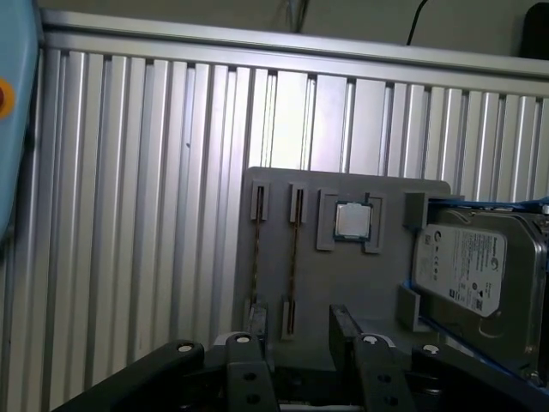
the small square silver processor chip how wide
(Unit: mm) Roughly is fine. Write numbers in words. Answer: Thirty-four millimetres.
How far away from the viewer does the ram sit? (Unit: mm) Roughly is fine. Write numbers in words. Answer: Three hundred twenty-seven millimetres.
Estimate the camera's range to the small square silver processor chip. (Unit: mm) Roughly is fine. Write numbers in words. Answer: Three hundred twenty-two millimetres.
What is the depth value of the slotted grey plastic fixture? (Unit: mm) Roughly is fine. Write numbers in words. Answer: Three hundred twenty-seven millimetres.
